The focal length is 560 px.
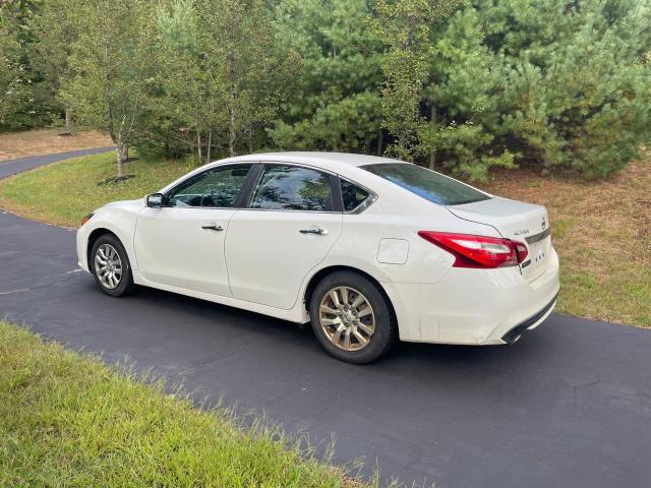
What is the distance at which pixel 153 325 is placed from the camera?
5.06m

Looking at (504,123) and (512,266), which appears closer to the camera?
(512,266)

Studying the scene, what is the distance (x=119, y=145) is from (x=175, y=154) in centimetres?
219

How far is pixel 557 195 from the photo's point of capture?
9969 mm

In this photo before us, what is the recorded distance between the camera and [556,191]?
33.3 feet

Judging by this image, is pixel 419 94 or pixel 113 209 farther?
pixel 419 94

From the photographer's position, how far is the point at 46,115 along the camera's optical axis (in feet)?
128

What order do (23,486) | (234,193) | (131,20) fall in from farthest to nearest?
1. (131,20)
2. (234,193)
3. (23,486)

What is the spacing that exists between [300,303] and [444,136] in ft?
20.9

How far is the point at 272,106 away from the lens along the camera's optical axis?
41.6 feet

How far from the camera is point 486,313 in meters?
3.77

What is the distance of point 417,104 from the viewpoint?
385 inches

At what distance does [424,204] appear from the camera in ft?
13.4

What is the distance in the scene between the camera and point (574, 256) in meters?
7.68

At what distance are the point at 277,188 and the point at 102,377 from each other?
2050 mm

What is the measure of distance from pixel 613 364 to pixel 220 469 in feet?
10.4

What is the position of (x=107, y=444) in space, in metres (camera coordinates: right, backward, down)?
(-1.13, -2.91, 1.04)

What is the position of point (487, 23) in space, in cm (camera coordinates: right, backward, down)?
(299, -1039, -406)

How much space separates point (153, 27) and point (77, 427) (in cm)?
1533

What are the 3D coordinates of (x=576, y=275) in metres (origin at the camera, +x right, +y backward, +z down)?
(3.10, -6.96, 0.38)

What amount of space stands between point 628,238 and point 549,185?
2.65 meters

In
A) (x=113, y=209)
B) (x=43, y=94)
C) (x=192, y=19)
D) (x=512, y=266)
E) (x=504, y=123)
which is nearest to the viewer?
(x=512, y=266)

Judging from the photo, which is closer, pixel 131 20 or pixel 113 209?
pixel 113 209
